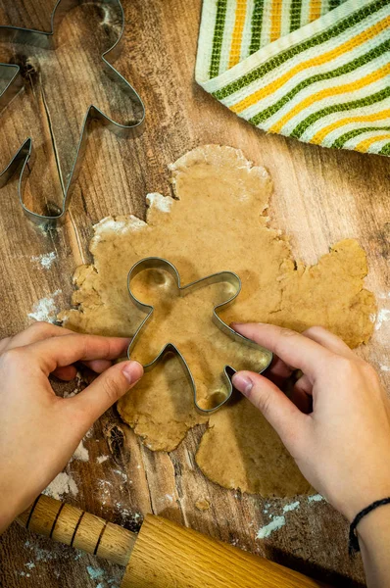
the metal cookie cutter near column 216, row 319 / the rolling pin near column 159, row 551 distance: 0.18m
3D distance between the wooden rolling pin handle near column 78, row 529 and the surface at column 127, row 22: 0.41m
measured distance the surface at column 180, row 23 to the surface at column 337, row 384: 0.33m
